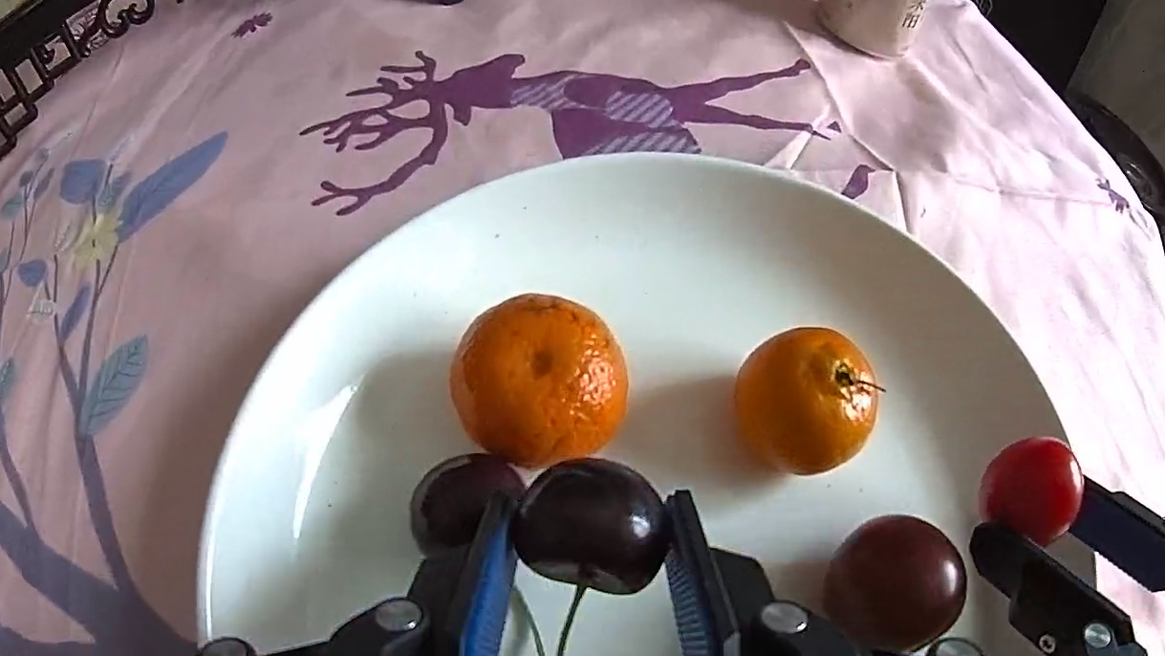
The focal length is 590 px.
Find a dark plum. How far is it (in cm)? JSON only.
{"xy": [894, 581], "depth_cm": 11.9}
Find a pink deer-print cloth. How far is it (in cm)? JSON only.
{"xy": [207, 64], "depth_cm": 25.6}
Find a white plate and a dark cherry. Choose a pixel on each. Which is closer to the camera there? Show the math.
White plate: at (781, 207), depth ≈ 18.4 cm
Dark cherry: at (590, 534), depth ≈ 10.4 cm
Comparison: 10.4 < 18.4
Answer: dark cherry
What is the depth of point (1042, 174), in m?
0.244
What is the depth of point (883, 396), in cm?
17.7
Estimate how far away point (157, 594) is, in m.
0.137
